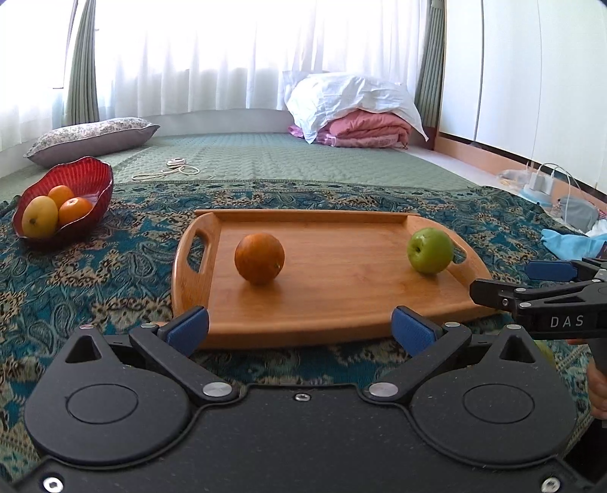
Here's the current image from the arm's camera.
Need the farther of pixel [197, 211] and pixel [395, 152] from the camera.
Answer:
pixel [395, 152]
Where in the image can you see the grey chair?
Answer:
This image doesn't seem to have a grey chair in it.
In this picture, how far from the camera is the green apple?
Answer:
31 cm
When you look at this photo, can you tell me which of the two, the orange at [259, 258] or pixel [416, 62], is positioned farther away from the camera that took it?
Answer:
pixel [416, 62]
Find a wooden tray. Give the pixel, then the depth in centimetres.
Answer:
[342, 303], 28 cm
